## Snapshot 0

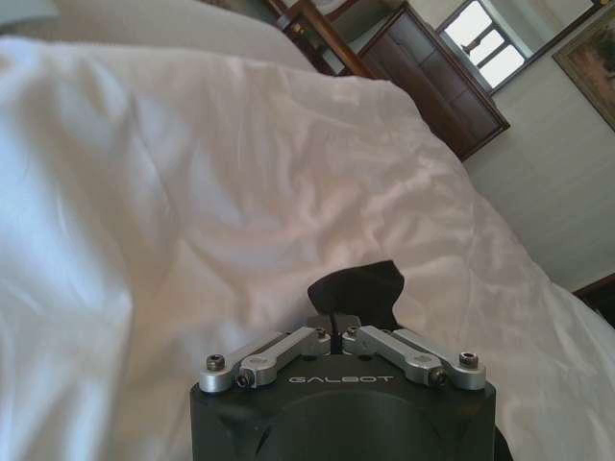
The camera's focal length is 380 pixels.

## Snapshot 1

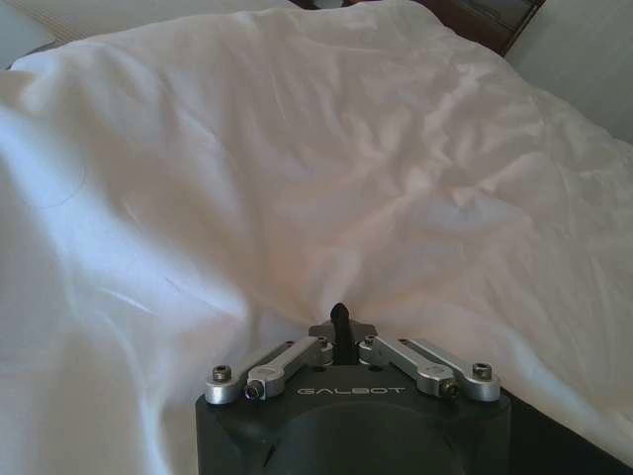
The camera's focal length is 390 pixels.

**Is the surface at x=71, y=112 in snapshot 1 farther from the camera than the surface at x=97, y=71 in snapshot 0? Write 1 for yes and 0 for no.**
0

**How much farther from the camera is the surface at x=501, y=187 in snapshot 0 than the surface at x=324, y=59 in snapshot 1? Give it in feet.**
8.9 feet

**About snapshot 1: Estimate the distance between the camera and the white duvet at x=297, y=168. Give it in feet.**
Approx. 1.0 feet

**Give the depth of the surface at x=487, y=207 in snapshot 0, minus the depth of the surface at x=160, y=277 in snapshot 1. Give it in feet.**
3.6 feet

